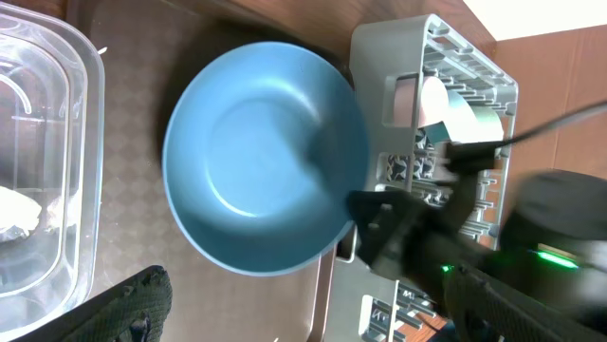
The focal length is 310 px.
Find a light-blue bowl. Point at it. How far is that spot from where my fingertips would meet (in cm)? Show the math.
Where the fingertips would meet: at (302, 280), depth ≈ 9.5 cm
Light-blue bowl: at (266, 150), depth ≈ 30.7 cm
Ahead = object depth - fingertip depth = 30.7 - 9.5 = 21.2 cm
Right of the fingertips ≈ -3.7 cm
Down from the fingertips ≈ -5.5 cm
Distance = sqrt(ahead^2 + right^2 + down^2) = sqrt(21.2^2 + (-3.7)^2 + (-5.5)^2) = 22.2 cm
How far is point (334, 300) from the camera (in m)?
0.435
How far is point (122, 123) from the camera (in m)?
0.235
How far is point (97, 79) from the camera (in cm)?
21.6
